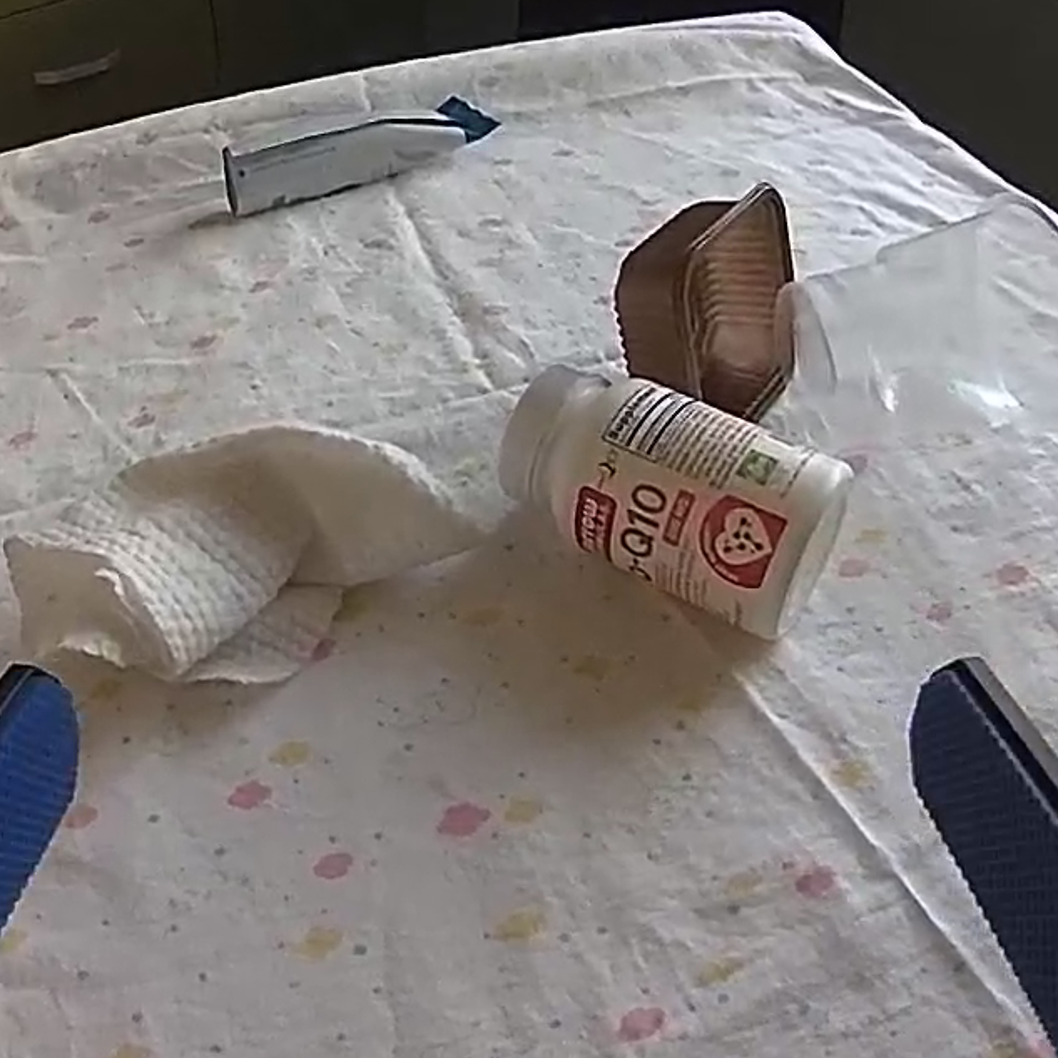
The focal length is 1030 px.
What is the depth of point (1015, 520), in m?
0.28
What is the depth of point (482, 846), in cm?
20.4
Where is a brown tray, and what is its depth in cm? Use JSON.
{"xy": [711, 291], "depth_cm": 28.2}
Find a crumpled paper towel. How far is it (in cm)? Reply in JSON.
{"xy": [243, 550], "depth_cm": 24.0}
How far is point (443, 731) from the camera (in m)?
0.23
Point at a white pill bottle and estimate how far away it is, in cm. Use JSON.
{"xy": [686, 503], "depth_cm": 23.2}
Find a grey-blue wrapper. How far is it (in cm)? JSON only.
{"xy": [343, 157], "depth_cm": 42.6}
